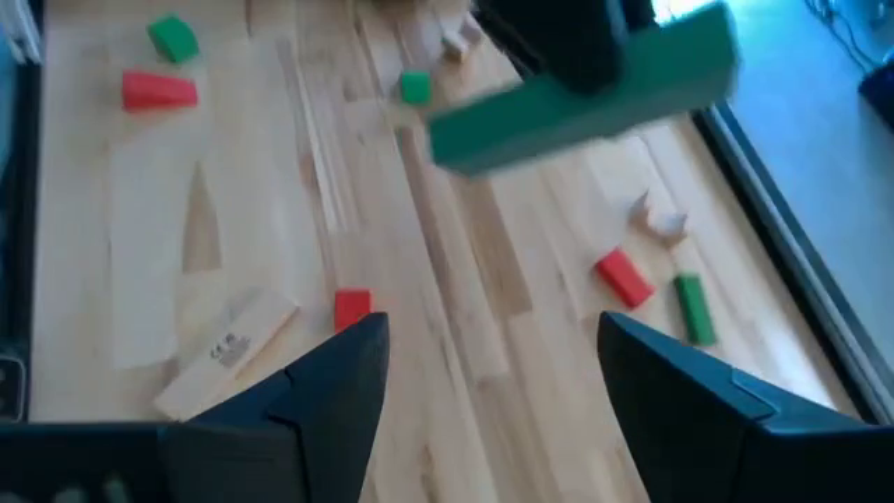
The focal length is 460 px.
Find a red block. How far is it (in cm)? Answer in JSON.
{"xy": [616, 267], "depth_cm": 47.2}
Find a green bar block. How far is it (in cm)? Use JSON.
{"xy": [690, 294], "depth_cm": 48.1}
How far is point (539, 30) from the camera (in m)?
0.104
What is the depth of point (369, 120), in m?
0.493
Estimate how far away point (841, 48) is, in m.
2.535
